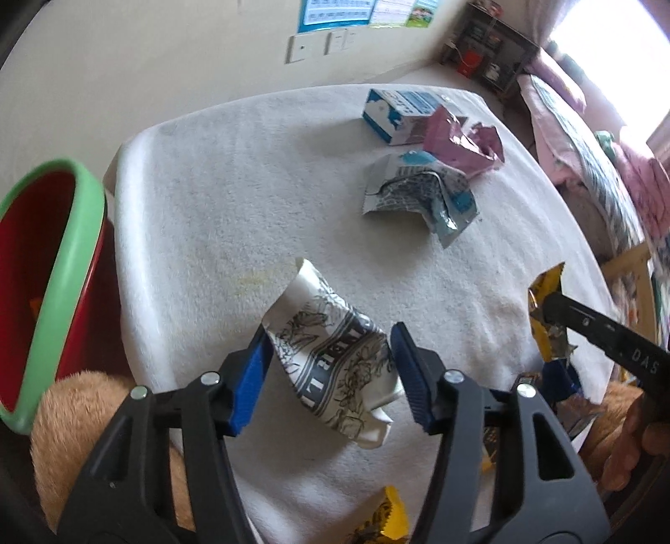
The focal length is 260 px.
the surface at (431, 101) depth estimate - 219 mm
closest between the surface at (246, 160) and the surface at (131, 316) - the surface at (131, 316)
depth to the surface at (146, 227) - 144 mm
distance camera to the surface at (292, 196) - 179 mm
